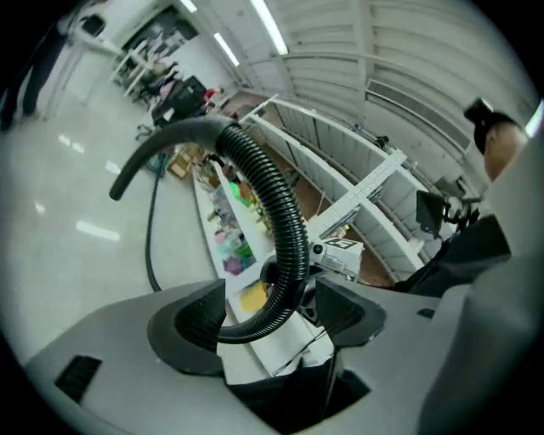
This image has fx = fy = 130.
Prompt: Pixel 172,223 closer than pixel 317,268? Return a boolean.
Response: false

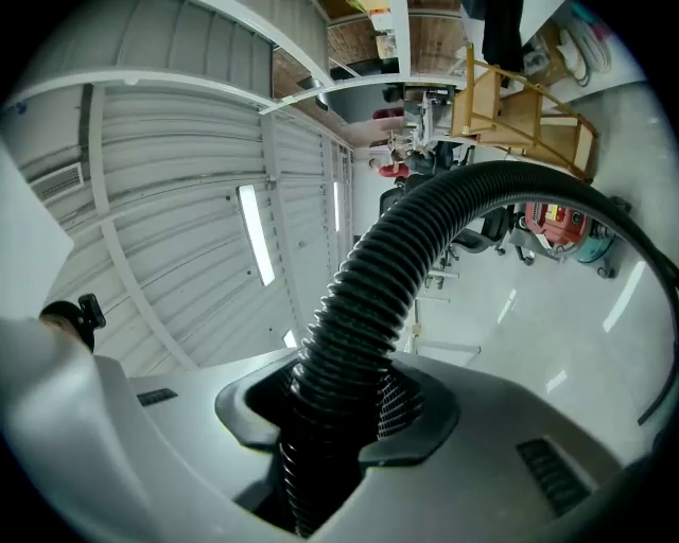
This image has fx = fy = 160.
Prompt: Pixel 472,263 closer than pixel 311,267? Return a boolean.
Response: true

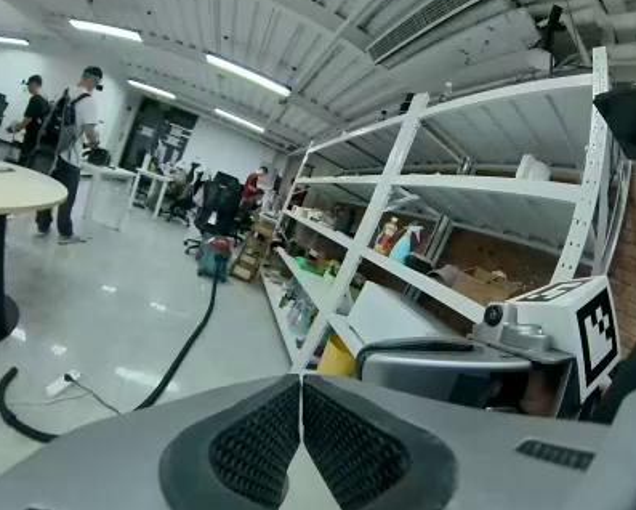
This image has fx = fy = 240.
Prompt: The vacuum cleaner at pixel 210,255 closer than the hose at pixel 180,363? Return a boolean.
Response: false

